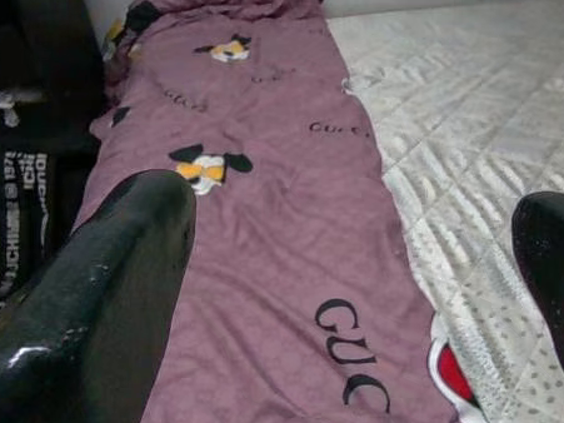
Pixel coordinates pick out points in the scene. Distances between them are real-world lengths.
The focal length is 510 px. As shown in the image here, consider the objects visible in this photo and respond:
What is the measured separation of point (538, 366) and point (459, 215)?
0.744 feet

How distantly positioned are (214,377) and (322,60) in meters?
0.735

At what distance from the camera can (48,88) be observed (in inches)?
40.63

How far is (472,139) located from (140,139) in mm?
536

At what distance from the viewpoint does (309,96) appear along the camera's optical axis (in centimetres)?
89.4

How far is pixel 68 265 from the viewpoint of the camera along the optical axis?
0.226 feet

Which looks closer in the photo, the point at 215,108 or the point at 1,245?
the point at 215,108

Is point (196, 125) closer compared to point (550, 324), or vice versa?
point (550, 324)

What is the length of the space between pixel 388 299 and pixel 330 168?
25.9 cm

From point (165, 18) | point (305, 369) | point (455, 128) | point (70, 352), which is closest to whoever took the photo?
point (70, 352)

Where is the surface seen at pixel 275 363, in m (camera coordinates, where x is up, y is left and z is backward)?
(-0.137, 0.005, -0.474)

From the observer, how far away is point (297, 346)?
0.485m

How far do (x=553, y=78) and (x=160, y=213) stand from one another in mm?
1042

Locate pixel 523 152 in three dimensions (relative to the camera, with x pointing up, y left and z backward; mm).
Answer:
(91, -370, -748)

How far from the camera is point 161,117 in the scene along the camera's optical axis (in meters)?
0.884

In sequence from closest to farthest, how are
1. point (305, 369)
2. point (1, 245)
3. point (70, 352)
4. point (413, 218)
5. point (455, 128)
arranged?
point (70, 352)
point (305, 369)
point (413, 218)
point (455, 128)
point (1, 245)

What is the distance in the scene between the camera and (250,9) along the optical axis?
1219 millimetres

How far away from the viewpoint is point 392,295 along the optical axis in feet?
1.668

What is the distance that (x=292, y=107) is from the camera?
0.872m

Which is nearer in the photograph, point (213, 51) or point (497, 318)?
point (497, 318)

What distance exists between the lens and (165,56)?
110.0cm

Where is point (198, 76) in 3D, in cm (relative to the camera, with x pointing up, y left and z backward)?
(26.5, 16.5, -99.9)

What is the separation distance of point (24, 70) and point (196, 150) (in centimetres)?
45.9
